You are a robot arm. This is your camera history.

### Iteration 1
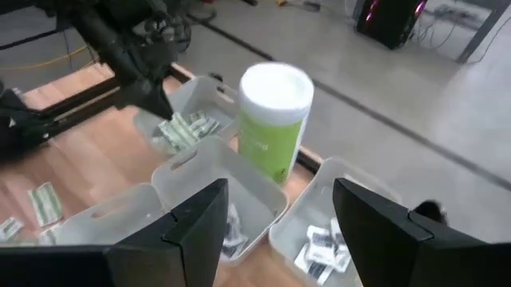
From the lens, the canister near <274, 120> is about 34.4 cm away.

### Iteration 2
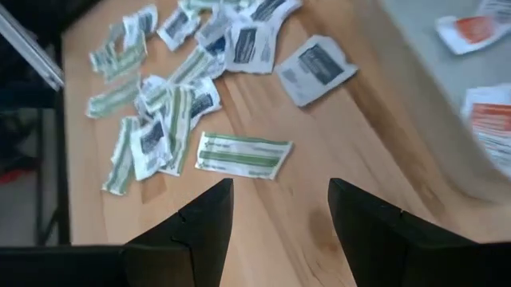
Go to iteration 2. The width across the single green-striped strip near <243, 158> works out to 3.3 cm.
